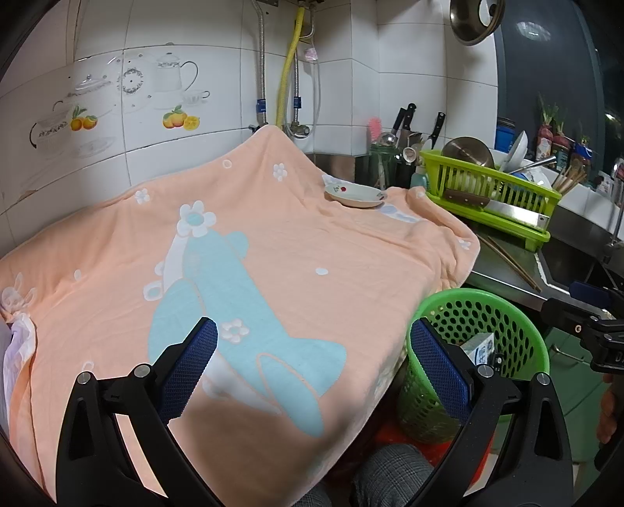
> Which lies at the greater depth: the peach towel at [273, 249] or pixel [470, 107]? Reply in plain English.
Pixel [470, 107] is further away.
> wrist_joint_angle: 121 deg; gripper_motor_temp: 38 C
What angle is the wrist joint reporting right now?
The wrist joint is reporting an angle of 121 degrees.
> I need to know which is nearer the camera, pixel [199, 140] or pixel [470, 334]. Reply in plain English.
The closer one is pixel [470, 334].
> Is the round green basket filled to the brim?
No, it's mostly empty.
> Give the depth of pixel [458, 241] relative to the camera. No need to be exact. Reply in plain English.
About 45 cm from the camera.
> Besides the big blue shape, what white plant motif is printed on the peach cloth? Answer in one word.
Flowers
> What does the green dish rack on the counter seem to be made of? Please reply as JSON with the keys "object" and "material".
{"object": "green dish rack", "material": "plastic"}
